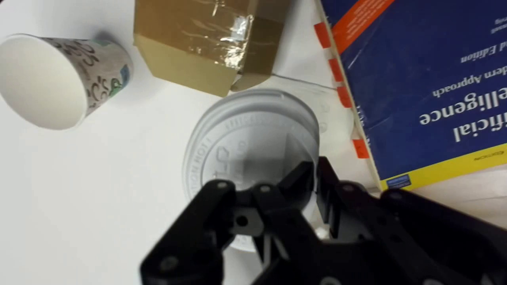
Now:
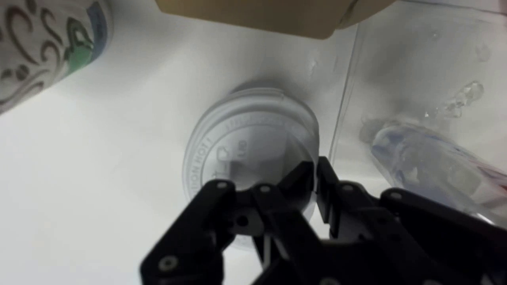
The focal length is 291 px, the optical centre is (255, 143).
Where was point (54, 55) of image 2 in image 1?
[105, 95]
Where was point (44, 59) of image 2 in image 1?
[101, 98]
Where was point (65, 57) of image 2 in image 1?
[109, 95]
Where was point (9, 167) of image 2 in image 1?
[71, 136]
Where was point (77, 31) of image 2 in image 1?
[115, 83]
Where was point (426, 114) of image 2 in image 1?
hidden
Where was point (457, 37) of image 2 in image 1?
[311, 96]
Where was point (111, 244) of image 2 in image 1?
[121, 188]
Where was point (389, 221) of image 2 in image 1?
on the gripper
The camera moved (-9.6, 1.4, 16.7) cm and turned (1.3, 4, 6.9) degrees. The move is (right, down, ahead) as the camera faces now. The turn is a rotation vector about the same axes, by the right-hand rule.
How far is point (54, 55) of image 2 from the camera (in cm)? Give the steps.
In image 1: (105, 95)
Lens distortion: small
With the camera's turn undone = (105, 95) rotated by (-1.3, -4, -6.9) degrees = (74, 120)
Shift in y = 120 − 55 = 65 px
Pixels from centre = 120 − 143 = -23 px
Depth = (focal length × move down − pixels from centre × move ahead) ÷ shift = (291 × 1.4 − (-23) × 16.7) ÷ 65 = (407.4 − (-384.1)) ÷ 65 = 791.5 ÷ 65 = 12.2 cm
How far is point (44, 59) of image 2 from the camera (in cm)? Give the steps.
In image 1: (101, 98)
Lens distortion: small
With the camera's turn undone = (101, 98) rotated by (-1.3, -4, -6.9) degrees = (70, 124)
Shift in y = 124 − 59 = 65 px
Pixels from centre = 124 − 143 = -19 px
Depth = (focal length × move down − pixels from centre × move ahead) ÷ shift = (291 × 1.4 − (-19) × 16.7) ÷ 65 = (407.4 − (-317.3)) ÷ 65 = 724.7 ÷ 65 = 11.1 cm
